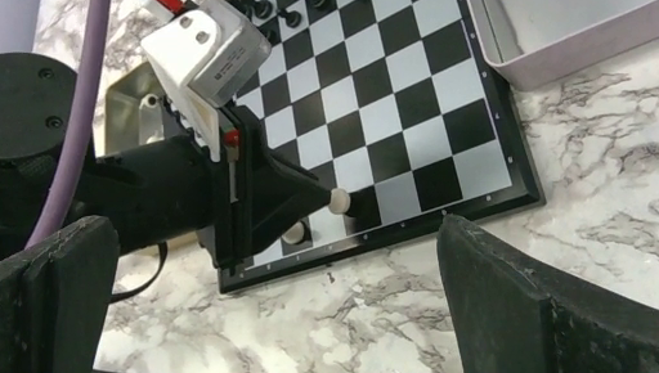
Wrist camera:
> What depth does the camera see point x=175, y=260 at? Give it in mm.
about 556mm
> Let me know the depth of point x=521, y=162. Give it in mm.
about 358mm
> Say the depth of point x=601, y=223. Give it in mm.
about 342mm
